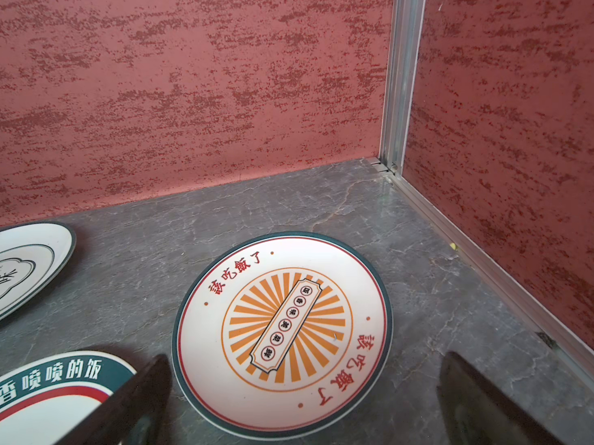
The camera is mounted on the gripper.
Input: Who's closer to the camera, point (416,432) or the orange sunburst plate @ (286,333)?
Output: point (416,432)
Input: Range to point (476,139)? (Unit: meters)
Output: 0.329 meters
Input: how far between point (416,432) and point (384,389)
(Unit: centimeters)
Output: 2.9 centimeters
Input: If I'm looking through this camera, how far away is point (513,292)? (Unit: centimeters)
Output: 27.9 centimeters
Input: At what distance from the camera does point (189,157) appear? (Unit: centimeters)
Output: 44.4 centimeters
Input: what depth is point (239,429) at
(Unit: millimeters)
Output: 172 millimeters
